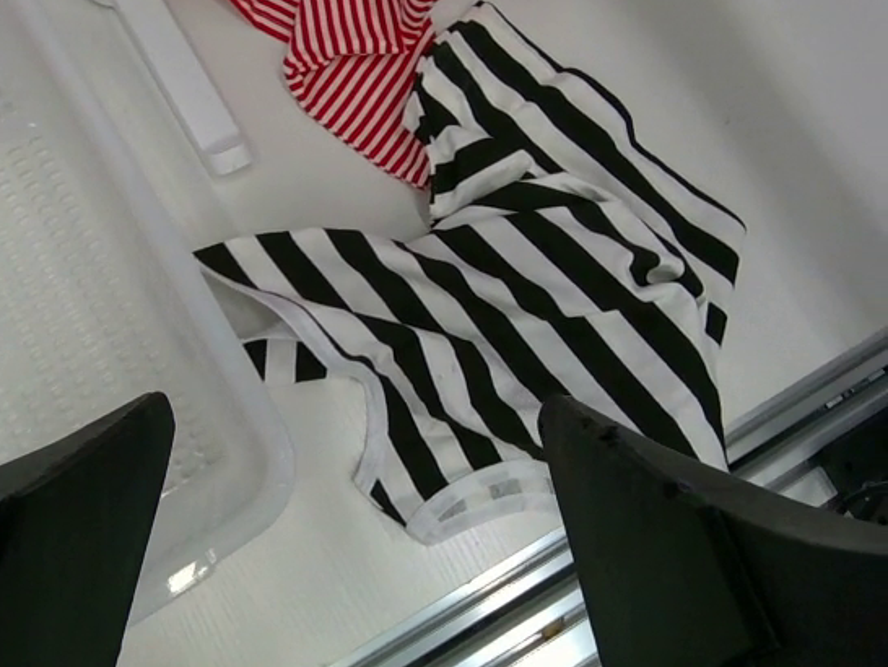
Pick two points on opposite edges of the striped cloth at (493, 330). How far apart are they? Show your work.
Real size ≈ 29.5 cm
Endpoints: (366, 444), (672, 171)
Size in pixels = √((672 − 366)² + (444 − 171)²) = 410 px
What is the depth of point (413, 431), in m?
0.412
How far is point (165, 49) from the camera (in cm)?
43.0
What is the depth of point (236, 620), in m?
0.385
